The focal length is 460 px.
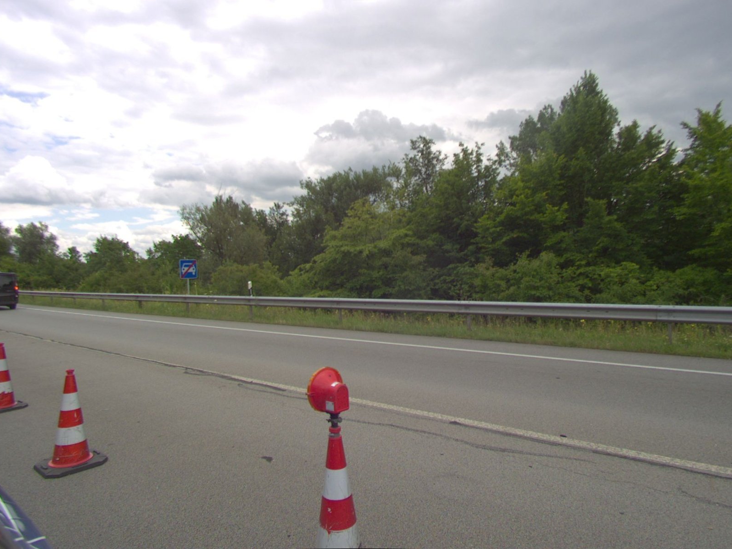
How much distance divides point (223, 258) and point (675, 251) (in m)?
41.6

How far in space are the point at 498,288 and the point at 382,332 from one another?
15.2 feet

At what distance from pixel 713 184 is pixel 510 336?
7.80m

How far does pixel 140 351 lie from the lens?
945cm

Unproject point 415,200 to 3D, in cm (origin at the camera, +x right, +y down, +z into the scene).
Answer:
(246, -358, 2268)

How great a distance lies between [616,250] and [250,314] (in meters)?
13.9

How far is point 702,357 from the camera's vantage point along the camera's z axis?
7.53m

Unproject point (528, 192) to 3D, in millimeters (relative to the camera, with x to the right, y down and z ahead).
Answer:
(5367, -2620, 15095)

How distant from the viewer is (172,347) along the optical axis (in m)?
9.86

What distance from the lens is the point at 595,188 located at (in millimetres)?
18744

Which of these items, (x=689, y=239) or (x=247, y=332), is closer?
(x=247, y=332)

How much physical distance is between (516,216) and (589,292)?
3388 millimetres

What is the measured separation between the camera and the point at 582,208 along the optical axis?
16735 mm

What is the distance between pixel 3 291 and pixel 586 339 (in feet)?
85.9

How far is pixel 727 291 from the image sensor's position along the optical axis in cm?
1332

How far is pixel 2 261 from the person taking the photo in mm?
59780

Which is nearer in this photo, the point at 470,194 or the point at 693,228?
the point at 693,228

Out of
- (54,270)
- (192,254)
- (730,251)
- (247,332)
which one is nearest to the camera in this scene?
(247,332)

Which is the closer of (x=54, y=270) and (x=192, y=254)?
(x=192, y=254)

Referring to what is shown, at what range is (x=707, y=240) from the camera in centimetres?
1461

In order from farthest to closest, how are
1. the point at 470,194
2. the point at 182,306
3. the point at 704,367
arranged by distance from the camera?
the point at 470,194
the point at 182,306
the point at 704,367

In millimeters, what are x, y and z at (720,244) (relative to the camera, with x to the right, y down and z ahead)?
(11434, -940, 14830)

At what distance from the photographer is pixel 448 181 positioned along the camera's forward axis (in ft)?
61.0
